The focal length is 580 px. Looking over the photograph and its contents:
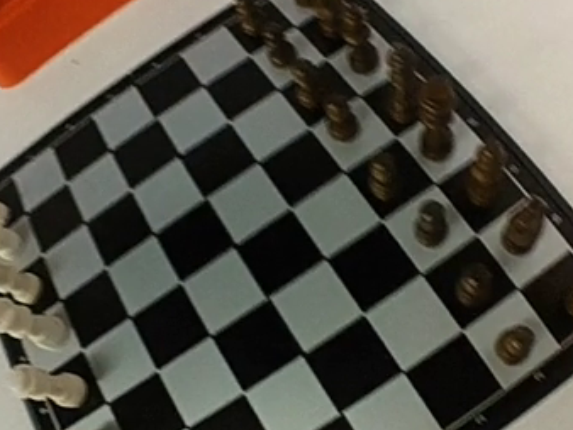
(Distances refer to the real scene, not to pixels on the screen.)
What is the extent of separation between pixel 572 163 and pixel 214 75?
200 millimetres

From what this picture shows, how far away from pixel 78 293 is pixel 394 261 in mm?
162

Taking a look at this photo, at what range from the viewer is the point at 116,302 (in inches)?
11.19

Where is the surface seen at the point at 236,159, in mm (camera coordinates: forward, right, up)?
(299, -26, 28)

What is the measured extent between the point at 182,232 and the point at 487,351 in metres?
0.157

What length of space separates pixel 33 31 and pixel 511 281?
33.3cm

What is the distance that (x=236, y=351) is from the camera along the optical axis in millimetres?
261

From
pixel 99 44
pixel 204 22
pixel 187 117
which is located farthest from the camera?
pixel 99 44

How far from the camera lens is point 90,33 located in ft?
1.267

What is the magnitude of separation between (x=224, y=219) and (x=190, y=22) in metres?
0.154

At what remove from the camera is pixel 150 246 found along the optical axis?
29.2 cm

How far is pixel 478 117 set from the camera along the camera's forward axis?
0.280m

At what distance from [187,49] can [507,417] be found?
0.868 ft

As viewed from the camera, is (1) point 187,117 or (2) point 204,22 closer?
(1) point 187,117

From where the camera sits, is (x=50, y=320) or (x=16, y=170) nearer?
(x=50, y=320)

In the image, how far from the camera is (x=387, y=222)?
268 millimetres

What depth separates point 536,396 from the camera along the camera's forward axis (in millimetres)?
225

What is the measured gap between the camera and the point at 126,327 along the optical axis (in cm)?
27.8

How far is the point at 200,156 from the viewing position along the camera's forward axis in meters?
0.305

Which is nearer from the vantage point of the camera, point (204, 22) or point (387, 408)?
point (387, 408)

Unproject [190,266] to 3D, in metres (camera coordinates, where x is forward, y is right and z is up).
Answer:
(0.282, -0.047, -0.025)

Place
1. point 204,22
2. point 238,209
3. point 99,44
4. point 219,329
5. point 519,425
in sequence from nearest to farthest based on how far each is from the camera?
point 519,425 < point 219,329 < point 238,209 < point 204,22 < point 99,44

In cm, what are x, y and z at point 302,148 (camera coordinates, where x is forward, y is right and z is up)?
(29.3, 0.8, 3.4)
